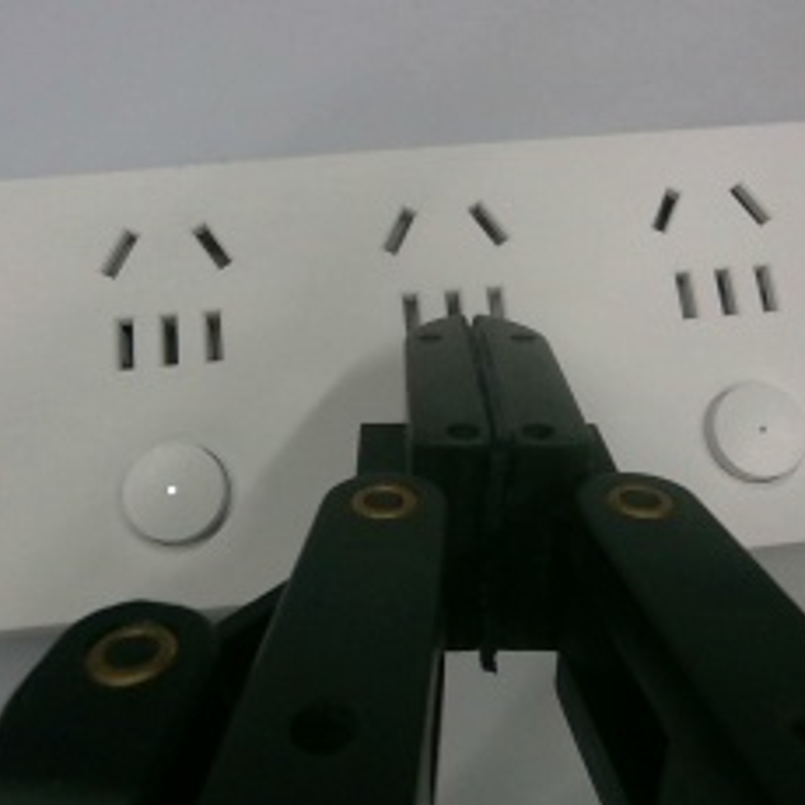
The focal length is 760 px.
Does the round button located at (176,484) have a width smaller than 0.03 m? Yes.
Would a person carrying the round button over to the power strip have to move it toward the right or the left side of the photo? Left.
